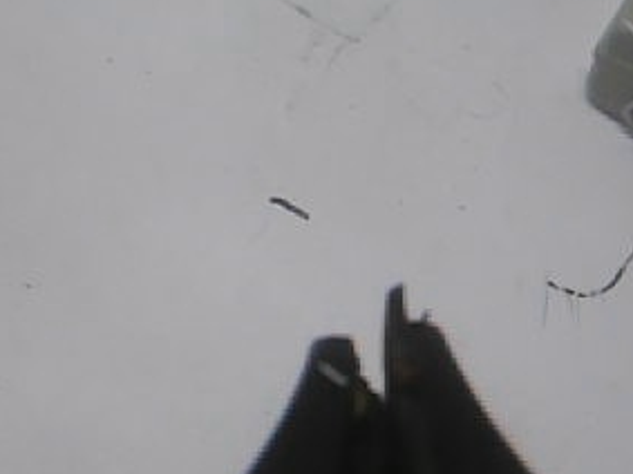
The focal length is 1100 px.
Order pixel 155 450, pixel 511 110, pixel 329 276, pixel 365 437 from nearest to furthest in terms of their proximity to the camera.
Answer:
pixel 365 437 < pixel 155 450 < pixel 329 276 < pixel 511 110

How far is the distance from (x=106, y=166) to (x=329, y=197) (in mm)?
79

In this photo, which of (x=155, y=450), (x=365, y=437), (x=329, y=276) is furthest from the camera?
(x=329, y=276)

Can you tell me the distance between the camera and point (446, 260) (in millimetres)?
378

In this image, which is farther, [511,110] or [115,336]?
[511,110]

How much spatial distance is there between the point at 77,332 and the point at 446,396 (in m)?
0.28

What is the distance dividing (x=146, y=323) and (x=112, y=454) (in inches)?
1.66

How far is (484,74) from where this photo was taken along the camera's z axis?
0.41 m

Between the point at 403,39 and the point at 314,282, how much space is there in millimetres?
103

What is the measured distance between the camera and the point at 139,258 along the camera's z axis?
376 mm

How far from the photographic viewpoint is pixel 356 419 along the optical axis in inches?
3.75

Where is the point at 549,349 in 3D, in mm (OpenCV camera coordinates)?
(77, 37, 367)

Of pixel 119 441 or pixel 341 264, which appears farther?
pixel 341 264

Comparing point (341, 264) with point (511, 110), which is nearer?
point (341, 264)

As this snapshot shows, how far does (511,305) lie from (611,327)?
0.03m

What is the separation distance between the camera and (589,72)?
0.41 m

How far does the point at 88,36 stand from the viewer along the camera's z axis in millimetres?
408

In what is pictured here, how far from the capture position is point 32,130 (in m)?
0.39

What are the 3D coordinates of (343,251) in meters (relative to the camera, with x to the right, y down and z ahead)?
(0.009, 0.005, 0.379)

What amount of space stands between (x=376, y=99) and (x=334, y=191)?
40mm

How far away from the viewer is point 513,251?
1.248ft

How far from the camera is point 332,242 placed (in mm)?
380

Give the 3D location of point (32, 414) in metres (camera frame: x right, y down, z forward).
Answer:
(-0.088, 0.054, 0.355)
